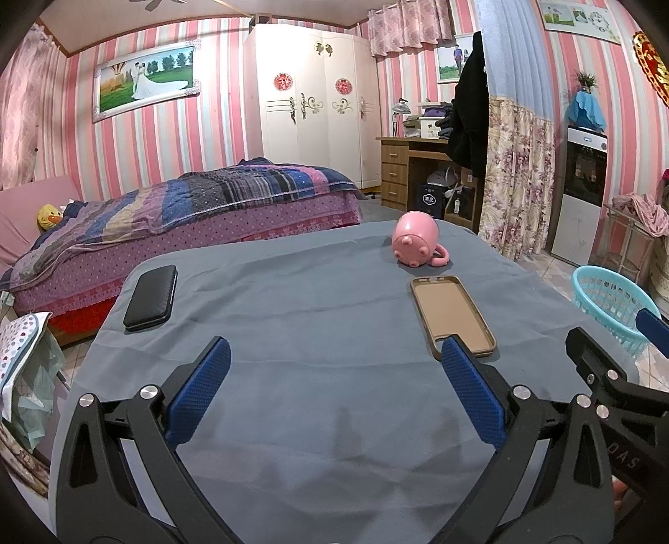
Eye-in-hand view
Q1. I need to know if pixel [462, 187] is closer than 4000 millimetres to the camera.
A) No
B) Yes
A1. B

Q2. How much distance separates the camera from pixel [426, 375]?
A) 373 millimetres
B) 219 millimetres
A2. B

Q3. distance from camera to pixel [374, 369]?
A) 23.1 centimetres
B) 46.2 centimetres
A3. A

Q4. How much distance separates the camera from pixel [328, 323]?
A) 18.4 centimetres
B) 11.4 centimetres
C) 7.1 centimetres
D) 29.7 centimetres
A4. D

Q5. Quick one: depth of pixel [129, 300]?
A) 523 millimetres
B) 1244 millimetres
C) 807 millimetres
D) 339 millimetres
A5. D

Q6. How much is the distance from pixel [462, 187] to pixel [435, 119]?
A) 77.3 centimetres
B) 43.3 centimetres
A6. A

